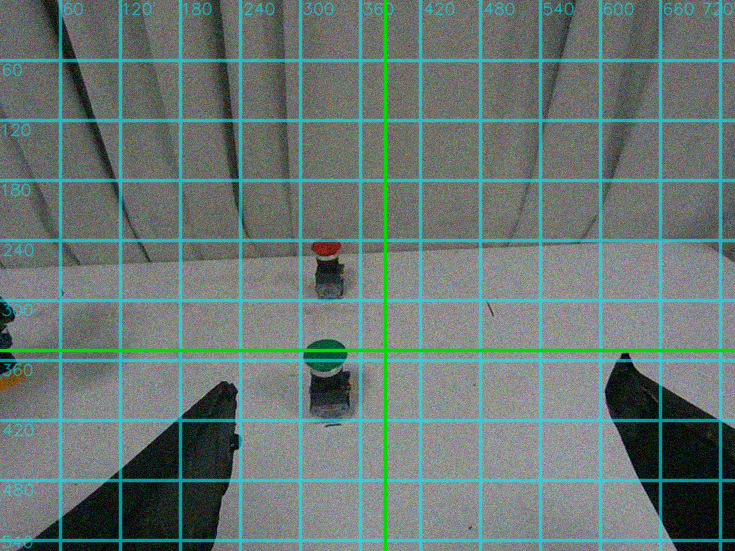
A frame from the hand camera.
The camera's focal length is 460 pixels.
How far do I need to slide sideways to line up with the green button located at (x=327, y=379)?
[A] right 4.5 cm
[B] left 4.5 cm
[B]
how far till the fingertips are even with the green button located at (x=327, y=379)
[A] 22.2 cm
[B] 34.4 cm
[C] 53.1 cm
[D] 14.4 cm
[A]
